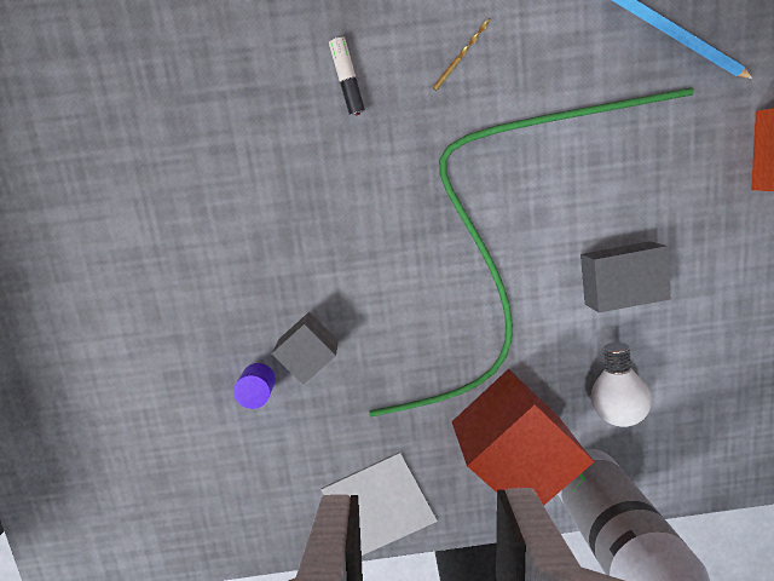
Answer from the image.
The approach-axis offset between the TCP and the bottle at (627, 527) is 16.5 centimetres.
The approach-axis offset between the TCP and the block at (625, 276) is 22.3 centimetres.
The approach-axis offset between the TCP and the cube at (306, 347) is 20.9 centimetres.
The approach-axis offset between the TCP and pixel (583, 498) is 20.5 centimetres.
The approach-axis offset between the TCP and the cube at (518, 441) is 18.6 centimetres.
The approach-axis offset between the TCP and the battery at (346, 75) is 22.6 centimetres.
